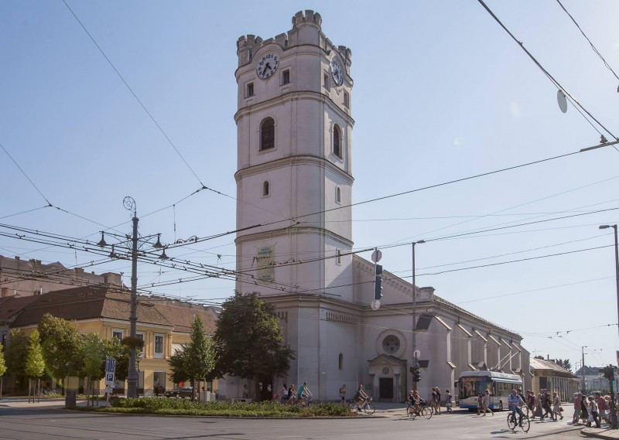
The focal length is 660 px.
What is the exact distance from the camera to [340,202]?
5391 cm

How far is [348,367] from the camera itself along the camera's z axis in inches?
2076

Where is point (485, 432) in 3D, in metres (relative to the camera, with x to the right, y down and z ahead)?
(6.68, 8.07, 24.89)

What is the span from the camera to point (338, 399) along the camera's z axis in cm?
4975

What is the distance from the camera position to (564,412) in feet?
173

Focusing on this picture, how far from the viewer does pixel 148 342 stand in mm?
63188

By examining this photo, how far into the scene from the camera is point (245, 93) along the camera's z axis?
56.1 metres

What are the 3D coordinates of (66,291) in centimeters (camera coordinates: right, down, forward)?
(-2527, 750, 6838)

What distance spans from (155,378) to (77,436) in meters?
46.3

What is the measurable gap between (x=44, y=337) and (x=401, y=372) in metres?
30.1

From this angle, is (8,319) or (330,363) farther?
(8,319)

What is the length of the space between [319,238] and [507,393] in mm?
18672

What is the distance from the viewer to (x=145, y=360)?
61.9m

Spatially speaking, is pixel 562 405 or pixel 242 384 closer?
pixel 242 384

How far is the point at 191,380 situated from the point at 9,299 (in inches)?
1348

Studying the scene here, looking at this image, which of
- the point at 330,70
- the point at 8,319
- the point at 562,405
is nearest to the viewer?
the point at 330,70

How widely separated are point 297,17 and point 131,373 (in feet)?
113

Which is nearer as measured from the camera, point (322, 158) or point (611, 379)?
point (611, 379)

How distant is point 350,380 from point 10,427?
1346 inches

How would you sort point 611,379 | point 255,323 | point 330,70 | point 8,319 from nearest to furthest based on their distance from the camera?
1. point 611,379
2. point 255,323
3. point 330,70
4. point 8,319

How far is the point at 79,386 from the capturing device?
5853 centimetres

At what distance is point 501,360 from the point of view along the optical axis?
77.8m

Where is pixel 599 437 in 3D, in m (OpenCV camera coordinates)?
(11.17, 8.38, 25.30)
